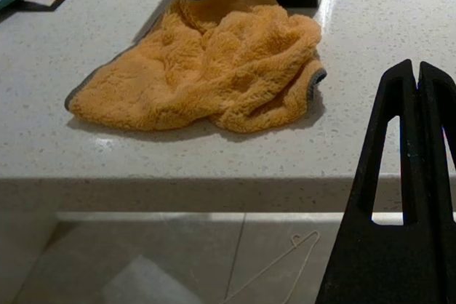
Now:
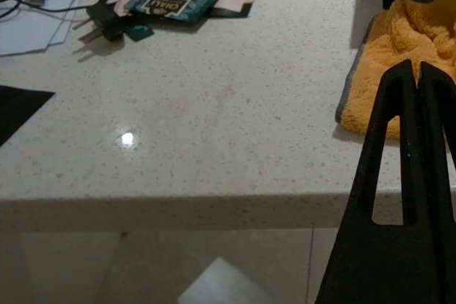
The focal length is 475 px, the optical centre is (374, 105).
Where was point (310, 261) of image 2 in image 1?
[235, 254]
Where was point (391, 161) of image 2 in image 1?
[107, 149]
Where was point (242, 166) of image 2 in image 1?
out of view
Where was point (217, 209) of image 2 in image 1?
out of view
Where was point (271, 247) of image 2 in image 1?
[200, 240]
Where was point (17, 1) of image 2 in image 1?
out of view
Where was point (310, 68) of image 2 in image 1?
[83, 60]
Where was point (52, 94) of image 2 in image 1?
out of view
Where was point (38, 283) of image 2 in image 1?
out of view
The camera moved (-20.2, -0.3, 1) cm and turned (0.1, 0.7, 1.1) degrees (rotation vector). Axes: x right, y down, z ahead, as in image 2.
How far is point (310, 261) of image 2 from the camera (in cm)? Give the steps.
Same point in image 1: (235, 254)
Lens distortion: small
Without the rotation = (235, 254) rotated by (-0.1, -0.7, -1.1) degrees = (232, 258)
Disparity in x = 232 - 310 = -78 px
Pixels from centre = 232 - 374 = -142 px
Depth = (focal length · move right - pixels from centre · move ahead) / disparity = (475 · (-20.2) - (-142) · 1) / (-78) = (-9595 - (-142)) / (-78) = -9453 / (-78) = 121.2 cm
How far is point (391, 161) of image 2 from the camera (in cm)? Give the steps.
Same point in image 1: (107, 149)
Lens distortion: small
Without the rotation = (107, 149) rotated by (-0.1, -0.7, -1.1) degrees = (100, 155)
Disparity in x = 100 - 391 = -291 px
Pixels from centre = 100 - 374 = -274 px
Depth = (focal length · move right - pixels from centre · move ahead) / disparity = (475 · (-20.2) - (-274) · 1) / (-291) = (-9595 - (-274)) / (-291) = -9321 / (-291) = 32.0 cm
